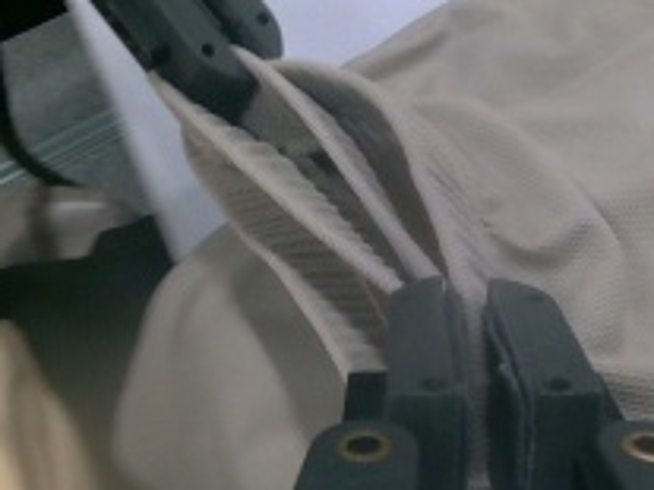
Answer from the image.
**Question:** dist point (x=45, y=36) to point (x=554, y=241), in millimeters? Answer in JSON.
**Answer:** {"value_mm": 1657}

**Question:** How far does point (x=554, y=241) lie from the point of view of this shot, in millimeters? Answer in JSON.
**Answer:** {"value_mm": 151}

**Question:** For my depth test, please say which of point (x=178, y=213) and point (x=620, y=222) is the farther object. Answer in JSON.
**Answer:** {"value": "point (x=178, y=213)"}

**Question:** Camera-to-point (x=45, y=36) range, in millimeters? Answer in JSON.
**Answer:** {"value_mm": 1604}

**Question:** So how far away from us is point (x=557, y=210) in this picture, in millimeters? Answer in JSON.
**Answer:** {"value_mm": 158}

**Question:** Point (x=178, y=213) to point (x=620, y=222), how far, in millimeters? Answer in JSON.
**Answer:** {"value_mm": 130}

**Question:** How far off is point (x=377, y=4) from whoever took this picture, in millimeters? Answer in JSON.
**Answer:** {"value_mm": 261}

